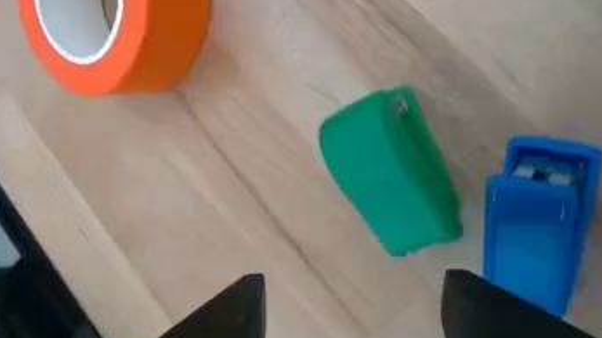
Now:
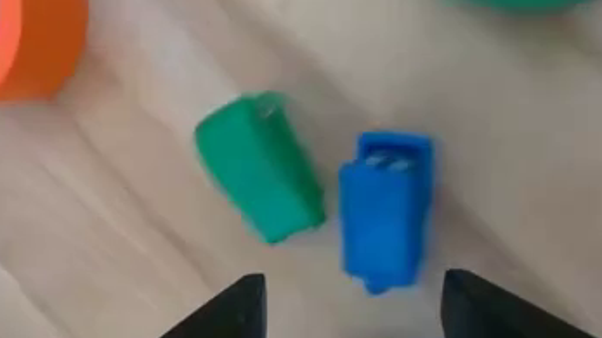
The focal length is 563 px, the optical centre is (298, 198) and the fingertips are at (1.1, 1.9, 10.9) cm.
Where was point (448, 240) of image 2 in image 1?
out of view
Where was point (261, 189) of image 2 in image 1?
[386, 195]
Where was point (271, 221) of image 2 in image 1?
[396, 230]
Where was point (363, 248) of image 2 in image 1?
[506, 269]
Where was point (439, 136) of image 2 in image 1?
out of view
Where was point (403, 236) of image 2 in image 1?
[556, 259]
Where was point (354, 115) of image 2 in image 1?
[504, 116]
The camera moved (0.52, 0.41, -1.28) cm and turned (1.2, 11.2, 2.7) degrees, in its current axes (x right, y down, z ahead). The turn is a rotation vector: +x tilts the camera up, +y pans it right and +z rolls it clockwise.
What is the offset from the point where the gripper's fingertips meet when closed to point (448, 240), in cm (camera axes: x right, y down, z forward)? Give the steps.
In image 1: out of view, so can't triangulate
Depth by eye ≈ 14.5 cm
Right of the camera = (x − centre x) × depth / focal length = (448 − 298) × 14.5 / 563 = 3.9 cm
Down from the camera = (y − centre y) × depth / focal length = (240 − 198) × 14.5 / 563 = 1.1 cm
From the fingertips = (right, down, depth) − fingertips = (3.9, 1.1, 14.5) − (1.1, 1.9, 10.9) = (2.8, -0.8, 3.6) cm
Between the fingers? no
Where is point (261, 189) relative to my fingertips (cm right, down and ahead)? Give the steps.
In image 1: (386, 195)
Lens distortion: small
Corrected for the turn = (386, 195) rotated by (-1.2, -11.2, -2.7) degrees = (275, 205)
Shift in y = 205 − 189 = 16 px
Pixels from centre = 205 − 198 = 7 px
Depth = (focal length × move down − pixels from centre × move ahead) / shift = (563 × 0.41 − 7 × (-1.28)) / 16 = (230.83 − (-8.96)) / 16 = 239.79 / 16 = 15.0 cm
Right of the camera = (x − centre x) × depth / focal length = (261 − 298) × 15.0 / 563 = -1.0 cm
Down from the camera = (y − centre y) × depth / focal length = (189 − 198) × 15.0 / 563 = -0.2 cm
From the fingertips = (right, down, depth) − fingertips = (-1.0, -0.2, 15.0) − (1.1, 1.9, 10.9) = (-2.1, -2.1, 4.1) cm
Between the fingers? no
